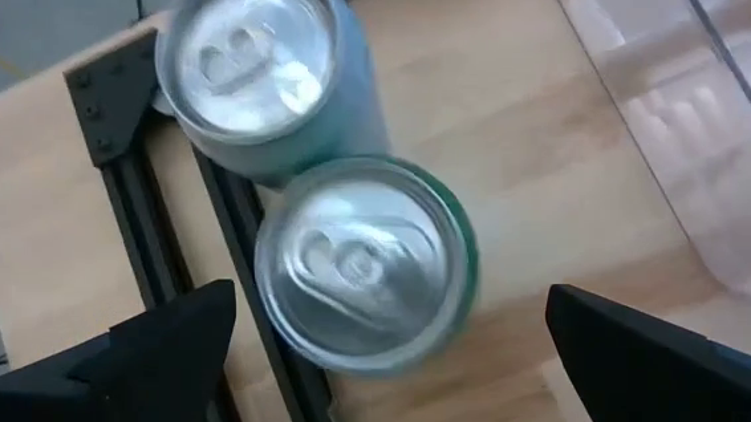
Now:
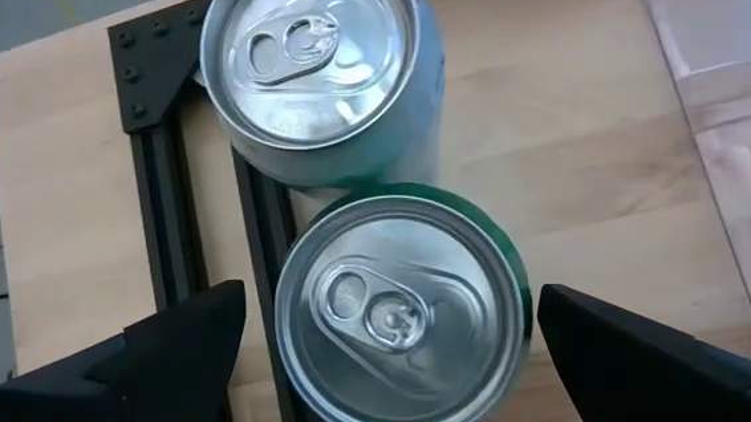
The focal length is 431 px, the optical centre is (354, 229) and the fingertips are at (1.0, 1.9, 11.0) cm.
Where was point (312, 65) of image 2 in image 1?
[255, 67]
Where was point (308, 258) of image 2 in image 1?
[277, 228]
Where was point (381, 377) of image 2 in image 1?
[355, 315]
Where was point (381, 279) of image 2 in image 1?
[343, 233]
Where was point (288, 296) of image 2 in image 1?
[265, 262]
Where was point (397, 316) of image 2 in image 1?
[360, 262]
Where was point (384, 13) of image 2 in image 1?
[309, 16]
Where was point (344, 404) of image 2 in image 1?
[327, 346]
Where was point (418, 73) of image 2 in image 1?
[346, 62]
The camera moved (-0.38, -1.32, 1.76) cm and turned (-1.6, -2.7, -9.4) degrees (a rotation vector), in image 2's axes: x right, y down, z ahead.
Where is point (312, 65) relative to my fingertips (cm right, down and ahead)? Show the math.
In image 1: (255, 67)
Lens distortion: small
Without the rotation = (255, 67) rotated by (1.6, 2.7, 9.4) degrees = (304, 42)
Parallax in y = 42 - 65 = -23 px
Pixels from centre = 42 - 229 = -187 px
Depth = (focal length · move down - pixels from centre · move ahead) / parallax = (431 · (-1.32) - (-187) · 1.76) / (-23) = (-568.92 - (-329.12)) / (-23) = -239.8 / (-23) = 10.4 cm
Right of the camera = (x - centre x) · depth / focal length = (312 - 354) · 10.4 / 431 = -1.0 cm
Down from the camera = (y - centre y) · depth / focal length = (65 - 229) · 10.4 / 431 = -4.0 cm
From the fingertips = (right, down, depth) - fingertips = (-1.0, -4.0, 10.4) - (1.0, 1.9, 11.0) = (-2.0, -5.9, -0.6) cm
Would the fingertips close on that exact spot? no
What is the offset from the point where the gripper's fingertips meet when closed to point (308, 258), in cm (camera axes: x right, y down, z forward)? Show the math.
In image 1: (277, 228)
Lens distortion: small
Without the rotation = (277, 228) rotated by (1.6, 2.7, 9.4) degrees = (300, 205)
Parallax in y = 205 - 258 = -53 px
Pixels from centre = 205 - 229 = -24 px
Depth = (focal length · move down - pixels from centre · move ahead) / parallax = (431 · (-1.32) - (-24) · 1.76) / (-53) = (-568.92 - (-42.24)) / (-53) = -526.68 / (-53) = 9.9 cm
Right of the camera = (x - centre x) · depth / focal length = (308 - 354) · 9.9 / 431 = -1.1 cm
Down from the camera = (y - centre y) · depth / focal length = (258 - 229) · 9.9 / 431 = 0.7 cm
From the fingertips = (right, down, depth) - fingertips = (-1.1, 0.7, 9.9) - (1.0, 1.9, 11.0) = (-2.1, -1.2, -1.1) cm
Would the fingertips close on that exact spot? maybe
